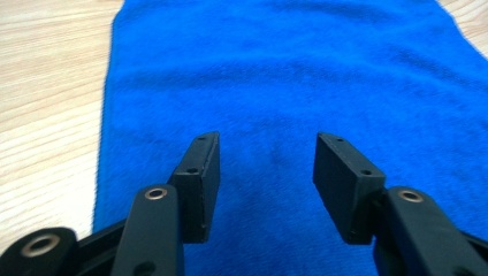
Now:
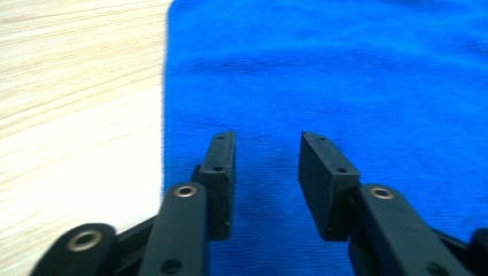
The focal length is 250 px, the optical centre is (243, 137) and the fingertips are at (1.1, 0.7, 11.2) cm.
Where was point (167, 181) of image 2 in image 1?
[99, 201]
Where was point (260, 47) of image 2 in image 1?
[204, 60]
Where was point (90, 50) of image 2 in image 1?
[26, 63]
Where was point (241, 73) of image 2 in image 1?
[183, 86]
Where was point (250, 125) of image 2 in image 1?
[187, 140]
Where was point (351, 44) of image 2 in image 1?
[292, 55]
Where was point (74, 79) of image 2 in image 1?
[6, 96]
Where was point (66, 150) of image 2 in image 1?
out of view
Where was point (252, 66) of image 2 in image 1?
[195, 79]
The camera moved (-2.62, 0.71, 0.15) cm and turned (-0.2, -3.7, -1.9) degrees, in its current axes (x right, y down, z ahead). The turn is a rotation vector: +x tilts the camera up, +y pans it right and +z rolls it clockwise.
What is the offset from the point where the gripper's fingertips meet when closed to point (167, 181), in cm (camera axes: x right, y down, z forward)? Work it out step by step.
Same point in image 1: (99, 201)
Lens distortion: small
With the camera's turn undone = (99, 201) rotated by (0.2, 3.7, 1.9) degrees = (118, 194)
Shift in x = 118 - 167 = -49 px
Pixels from centre = 118 - 243 = -125 px
Depth = (focal length * move right - pixels from centre * move ahead) / shift = (250 * (-2.62) - (-125) * 0.15) / (-49) = (-655 - (-18.75)) / (-49) = -636.25 / (-49) = 13.0 cm
Right of the camera = (x - centre x) * depth / focal length = (167 - 243) * 13.0 / 250 = -4.0 cm
Down from the camera = (y - centre y) * depth / focal length = (181 - 137) * 13.0 / 250 = 2.3 cm
From the fingertips = (right, down, depth) - fingertips = (-4.0, 2.3, 13.0) - (1.1, 0.7, 11.2) = (-5.1, 1.6, 1.8) cm
Is that point where the fingertips would close? no
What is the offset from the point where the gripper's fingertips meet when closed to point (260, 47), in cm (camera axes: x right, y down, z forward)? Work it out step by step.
Same point in image 1: (204, 60)
Lens distortion: small
With the camera's turn undone = (204, 60) rotated by (0.2, 3.7, 1.9) degrees = (223, 59)
Shift in x = 223 - 260 = -37 px
Pixels from centre = 223 - 243 = -20 px
Depth = (focal length * move right - pixels from centre * move ahead) / shift = (250 * (-2.62) - (-20) * 0.15) / (-37) = (-655 - (-3)) / (-37) = -652 / (-37) = 17.6 cm
Right of the camera = (x - centre x) * depth / focal length = (260 - 243) * 17.6 / 250 = 1.2 cm
Down from the camera = (y - centre y) * depth / focal length = (47 - 137) * 17.6 / 250 = -6.3 cm
From the fingertips = (right, down, depth) - fingertips = (1.2, -6.3, 17.6) - (1.1, 0.7, 11.2) = (0.1, -7.0, 6.4) cm
Is that point where the fingertips would close? no
